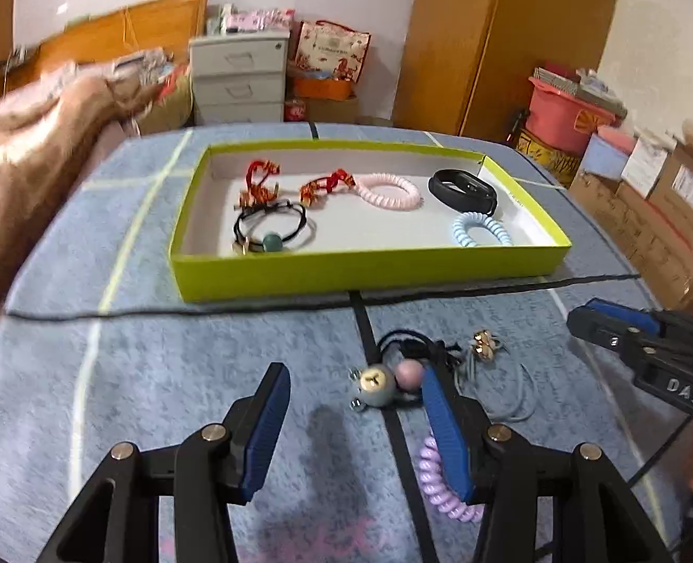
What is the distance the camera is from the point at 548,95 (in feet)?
2.540

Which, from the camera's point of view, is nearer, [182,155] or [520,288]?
[520,288]

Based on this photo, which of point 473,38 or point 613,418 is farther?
point 473,38

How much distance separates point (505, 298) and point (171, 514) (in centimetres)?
22.9

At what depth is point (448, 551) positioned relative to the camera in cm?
9.4

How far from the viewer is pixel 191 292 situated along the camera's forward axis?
0.163m

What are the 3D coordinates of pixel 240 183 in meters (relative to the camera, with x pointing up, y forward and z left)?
(0.084, 0.261, 0.091)

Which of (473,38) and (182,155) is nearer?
(182,155)

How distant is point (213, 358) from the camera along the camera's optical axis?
148 millimetres

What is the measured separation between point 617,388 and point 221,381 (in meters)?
0.249

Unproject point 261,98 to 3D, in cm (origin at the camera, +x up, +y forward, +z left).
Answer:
(74.1, 112.8, 34.8)

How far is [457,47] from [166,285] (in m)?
1.220

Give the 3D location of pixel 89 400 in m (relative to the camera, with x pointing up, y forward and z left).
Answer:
(-0.059, 0.116, 0.130)

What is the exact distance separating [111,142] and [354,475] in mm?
779

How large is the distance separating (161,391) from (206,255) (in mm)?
94

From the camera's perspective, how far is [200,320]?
0.161 m

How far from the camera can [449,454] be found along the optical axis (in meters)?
0.077

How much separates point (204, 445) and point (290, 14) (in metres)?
1.676

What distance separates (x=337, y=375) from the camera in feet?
0.499

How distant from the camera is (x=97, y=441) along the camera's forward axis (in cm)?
10.4

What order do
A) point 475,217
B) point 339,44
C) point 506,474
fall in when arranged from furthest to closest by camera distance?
point 339,44, point 475,217, point 506,474

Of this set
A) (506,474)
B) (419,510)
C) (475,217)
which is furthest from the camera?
(475,217)

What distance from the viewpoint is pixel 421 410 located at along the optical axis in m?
0.141
